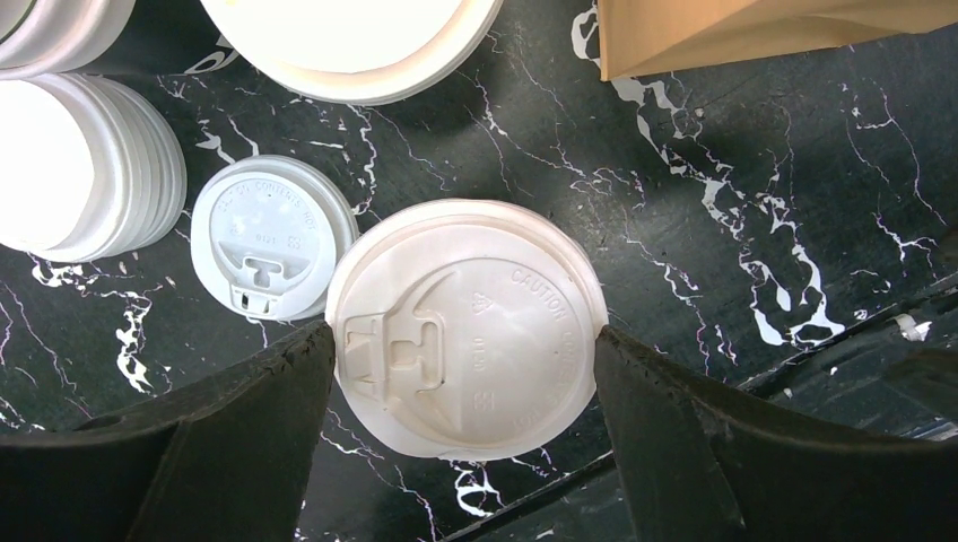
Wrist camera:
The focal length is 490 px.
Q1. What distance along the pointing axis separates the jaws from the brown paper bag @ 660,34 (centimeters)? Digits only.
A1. 6.6

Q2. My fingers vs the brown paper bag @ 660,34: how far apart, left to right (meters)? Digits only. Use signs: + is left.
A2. -0.059

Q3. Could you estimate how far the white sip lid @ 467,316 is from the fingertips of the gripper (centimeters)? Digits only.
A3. 0.8

